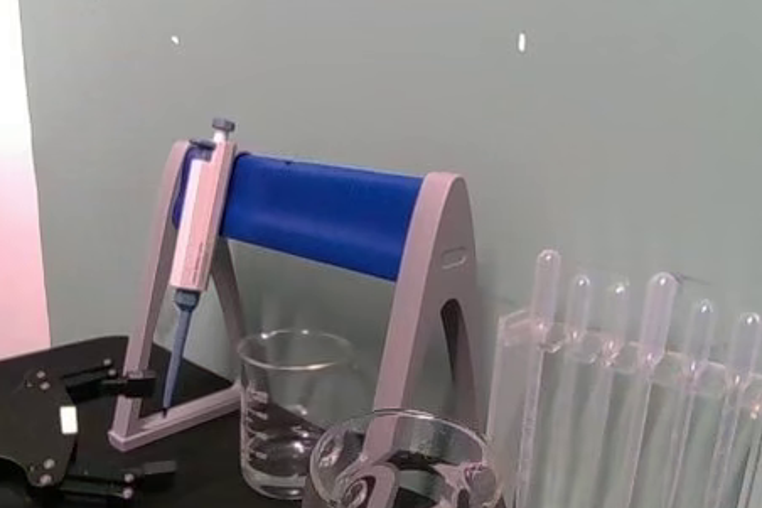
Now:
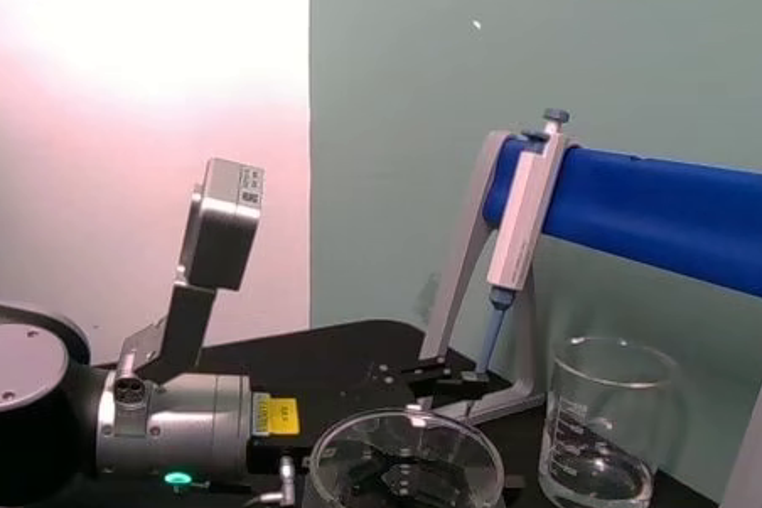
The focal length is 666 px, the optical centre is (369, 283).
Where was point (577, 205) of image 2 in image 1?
[246, 207]
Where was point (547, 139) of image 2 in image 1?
[213, 147]
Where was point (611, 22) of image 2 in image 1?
[282, 41]
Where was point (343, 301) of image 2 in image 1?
[80, 321]
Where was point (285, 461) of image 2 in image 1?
out of view
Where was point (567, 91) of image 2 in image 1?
[254, 104]
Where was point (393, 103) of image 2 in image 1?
[108, 117]
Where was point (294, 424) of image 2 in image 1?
out of view
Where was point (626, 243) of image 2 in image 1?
[284, 240]
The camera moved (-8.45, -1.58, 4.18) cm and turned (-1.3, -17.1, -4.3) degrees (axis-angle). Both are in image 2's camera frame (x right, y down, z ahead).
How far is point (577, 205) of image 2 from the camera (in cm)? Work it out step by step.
Match in image 1: (246, 207)
Lens distortion: small
Corrected for the turn = (246, 207) rotated by (1.3, 17.1, 4.3) degrees = (453, 191)
Shift in x = 453 − 577 = -124 px
Pixels from centre = 453 − 369 = 84 px
Depth = (focal length × move right − pixels from centre × move ahead) ÷ shift = (666 × (-8.45) − 84 × 4.18) ÷ (-124) = (-5627.7 − 351.12) ÷ (-124) = -5978.82 ÷ (-124) = 48.2 cm
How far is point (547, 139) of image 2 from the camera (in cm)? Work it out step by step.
Match in image 1: (213, 147)
Lens distortion: small
Corrected for the turn = (213, 147) rotated by (1.3, 17.1, 4.3) degrees = (425, 131)
Shift in x = 425 − 547 = -122 px
Pixels from centre = 425 − 369 = 56 px
Depth = (focal length × move right − pixels from centre × move ahead) ÷ shift = (666 × (-8.45) − 56 × 4.18) ÷ (-122) = (-5627.7 − 234.08) ÷ (-122) = -5861.78 ÷ (-122) = 48.0 cm
